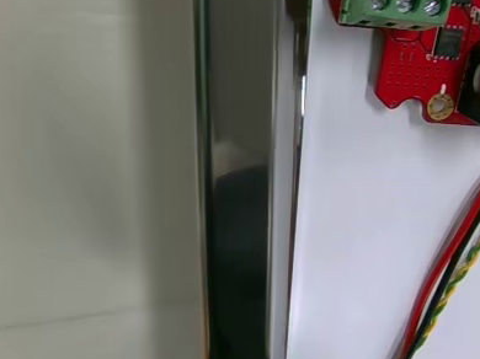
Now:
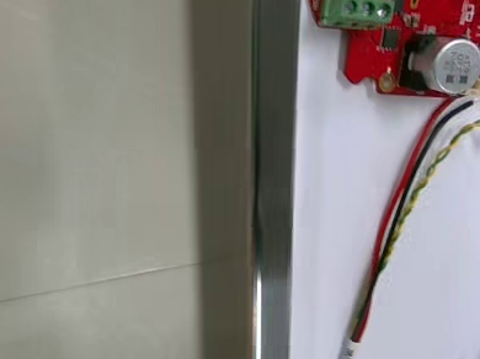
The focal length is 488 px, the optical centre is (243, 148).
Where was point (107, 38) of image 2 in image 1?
out of view
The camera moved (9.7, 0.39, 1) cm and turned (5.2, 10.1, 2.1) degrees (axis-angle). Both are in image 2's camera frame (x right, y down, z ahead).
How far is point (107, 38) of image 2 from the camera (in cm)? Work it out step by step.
Same point in image 1: out of view, so can't triangulate
Estimated depth ≈ 12.7 cm
